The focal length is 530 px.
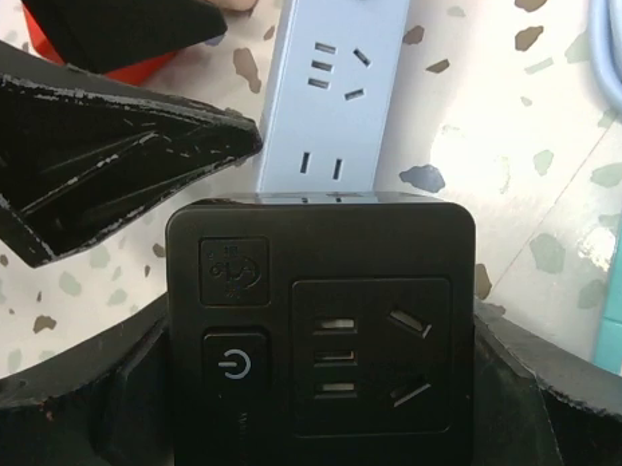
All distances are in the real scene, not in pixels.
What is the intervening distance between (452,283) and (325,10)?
4.52 inches

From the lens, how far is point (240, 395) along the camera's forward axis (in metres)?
0.102

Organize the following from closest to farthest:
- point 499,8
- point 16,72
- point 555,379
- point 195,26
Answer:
point 555,379, point 16,72, point 499,8, point 195,26

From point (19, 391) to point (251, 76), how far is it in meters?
0.223

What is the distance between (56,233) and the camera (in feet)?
0.573

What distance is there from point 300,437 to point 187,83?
0.766ft

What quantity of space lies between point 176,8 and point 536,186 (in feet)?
0.570

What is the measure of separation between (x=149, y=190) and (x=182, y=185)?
0.011 m

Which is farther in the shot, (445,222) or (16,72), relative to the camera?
(16,72)

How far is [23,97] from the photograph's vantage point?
143mm

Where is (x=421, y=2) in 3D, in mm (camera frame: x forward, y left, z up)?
(232, -50, 104)

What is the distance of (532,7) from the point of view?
0.208m

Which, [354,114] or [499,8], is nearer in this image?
[354,114]

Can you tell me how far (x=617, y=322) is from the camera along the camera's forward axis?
0.150 metres

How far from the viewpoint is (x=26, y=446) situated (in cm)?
5.8

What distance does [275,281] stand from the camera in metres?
0.101

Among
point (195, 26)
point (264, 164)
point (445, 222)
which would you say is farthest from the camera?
point (195, 26)

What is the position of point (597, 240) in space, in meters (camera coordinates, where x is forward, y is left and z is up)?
(0.182, -0.101, -0.003)

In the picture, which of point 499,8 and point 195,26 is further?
point 195,26

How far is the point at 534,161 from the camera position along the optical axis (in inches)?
7.78

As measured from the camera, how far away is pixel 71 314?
29.9 centimetres

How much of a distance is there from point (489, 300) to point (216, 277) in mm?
129

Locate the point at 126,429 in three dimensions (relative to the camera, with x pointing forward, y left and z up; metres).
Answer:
(0.086, 0.030, -0.032)
